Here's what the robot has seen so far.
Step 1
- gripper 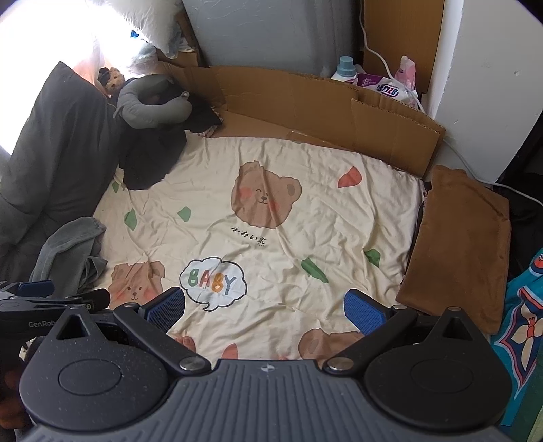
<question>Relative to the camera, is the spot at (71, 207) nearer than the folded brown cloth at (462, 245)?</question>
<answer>no</answer>
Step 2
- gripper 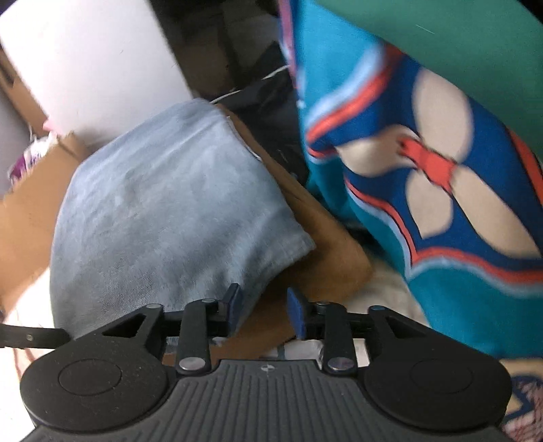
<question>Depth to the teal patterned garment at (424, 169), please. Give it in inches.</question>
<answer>4.8</answer>
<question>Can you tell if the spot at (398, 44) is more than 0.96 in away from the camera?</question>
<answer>yes</answer>
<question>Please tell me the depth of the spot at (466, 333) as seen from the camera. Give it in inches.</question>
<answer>5.7</answer>
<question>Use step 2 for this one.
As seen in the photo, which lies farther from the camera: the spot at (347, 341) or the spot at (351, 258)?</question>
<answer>spot at (351, 258)</answer>
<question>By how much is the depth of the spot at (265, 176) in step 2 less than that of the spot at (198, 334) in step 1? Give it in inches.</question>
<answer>13.6</answer>
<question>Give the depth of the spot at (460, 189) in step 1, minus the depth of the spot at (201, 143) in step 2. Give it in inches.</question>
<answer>7.2</answer>
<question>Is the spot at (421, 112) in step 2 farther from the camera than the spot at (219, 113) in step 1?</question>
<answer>no</answer>
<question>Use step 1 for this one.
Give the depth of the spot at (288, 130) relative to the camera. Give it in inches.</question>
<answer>31.1</answer>
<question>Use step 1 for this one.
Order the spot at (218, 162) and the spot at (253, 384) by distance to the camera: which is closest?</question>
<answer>spot at (253, 384)</answer>
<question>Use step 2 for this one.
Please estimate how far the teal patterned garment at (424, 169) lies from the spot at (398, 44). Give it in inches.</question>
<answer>3.2</answer>
